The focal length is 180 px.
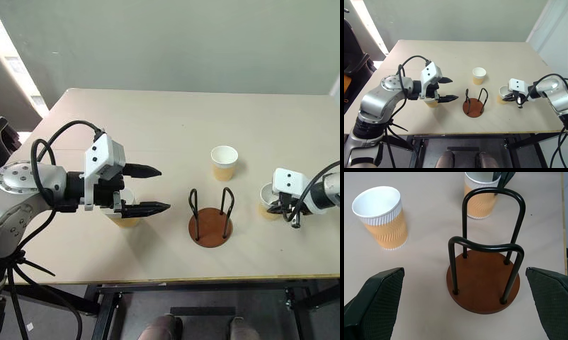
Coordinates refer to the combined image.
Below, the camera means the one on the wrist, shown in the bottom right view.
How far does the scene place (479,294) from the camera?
0.252 m

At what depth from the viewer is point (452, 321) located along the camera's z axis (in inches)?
9.45

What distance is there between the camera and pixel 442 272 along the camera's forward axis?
28.5cm

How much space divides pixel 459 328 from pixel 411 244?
0.543 feet

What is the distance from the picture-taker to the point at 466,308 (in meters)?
0.244

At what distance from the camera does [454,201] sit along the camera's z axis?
37.9 centimetres

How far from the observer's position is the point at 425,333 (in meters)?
0.232

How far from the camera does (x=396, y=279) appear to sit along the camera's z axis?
0.296 feet

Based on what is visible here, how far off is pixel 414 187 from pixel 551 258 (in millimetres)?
315

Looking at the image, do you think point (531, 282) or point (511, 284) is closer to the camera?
point (531, 282)

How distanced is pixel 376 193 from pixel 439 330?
231mm

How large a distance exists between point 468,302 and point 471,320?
0.078 feet

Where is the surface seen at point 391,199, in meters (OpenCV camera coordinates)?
(-0.106, -0.093, 0.295)

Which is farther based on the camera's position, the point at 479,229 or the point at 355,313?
the point at 479,229

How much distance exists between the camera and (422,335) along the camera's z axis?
0.756 feet

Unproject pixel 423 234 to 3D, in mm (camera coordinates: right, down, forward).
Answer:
(-61, -40, 335)

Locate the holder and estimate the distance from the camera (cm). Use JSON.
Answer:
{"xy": [483, 287], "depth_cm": 25.9}
